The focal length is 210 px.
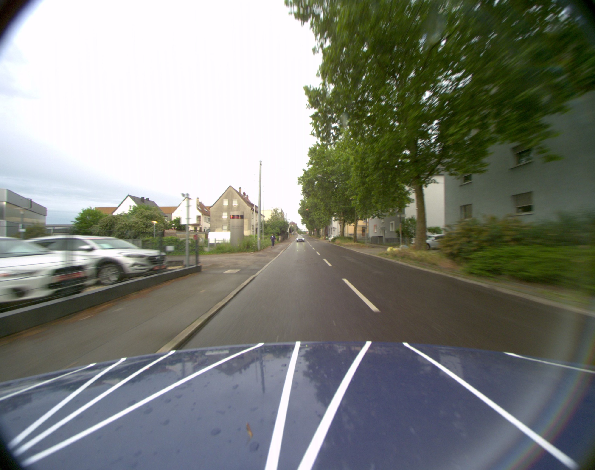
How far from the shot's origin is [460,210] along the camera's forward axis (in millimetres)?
15203

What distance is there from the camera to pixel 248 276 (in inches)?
336

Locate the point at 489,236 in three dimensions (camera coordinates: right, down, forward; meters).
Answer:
(6.23, -0.04, 6.82)

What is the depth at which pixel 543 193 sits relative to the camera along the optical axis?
999cm

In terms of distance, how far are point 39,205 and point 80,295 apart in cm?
6140

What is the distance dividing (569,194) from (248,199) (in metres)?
54.5

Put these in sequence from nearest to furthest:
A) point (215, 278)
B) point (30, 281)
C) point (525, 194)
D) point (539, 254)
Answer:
1. point (30, 281)
2. point (539, 254)
3. point (215, 278)
4. point (525, 194)

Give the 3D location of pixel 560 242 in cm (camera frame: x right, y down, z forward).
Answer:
(644, 13, 513)

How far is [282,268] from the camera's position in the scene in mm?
10899

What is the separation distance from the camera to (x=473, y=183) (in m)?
14.1

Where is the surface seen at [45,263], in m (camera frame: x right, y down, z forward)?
(-5.65, 0.59, 4.66)

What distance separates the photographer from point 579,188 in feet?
28.6

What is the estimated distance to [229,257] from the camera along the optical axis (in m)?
16.2

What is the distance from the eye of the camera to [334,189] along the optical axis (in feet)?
101

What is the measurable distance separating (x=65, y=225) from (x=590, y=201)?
91.4 metres

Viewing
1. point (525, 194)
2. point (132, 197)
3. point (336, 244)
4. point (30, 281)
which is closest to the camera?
point (30, 281)

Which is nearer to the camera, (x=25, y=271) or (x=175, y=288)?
(x=25, y=271)

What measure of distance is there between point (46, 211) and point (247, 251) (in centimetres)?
5879

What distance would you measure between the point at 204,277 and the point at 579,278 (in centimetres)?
1016

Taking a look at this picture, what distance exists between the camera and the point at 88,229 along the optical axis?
4652cm

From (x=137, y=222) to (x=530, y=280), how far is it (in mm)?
50291

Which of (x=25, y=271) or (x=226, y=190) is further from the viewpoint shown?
(x=226, y=190)
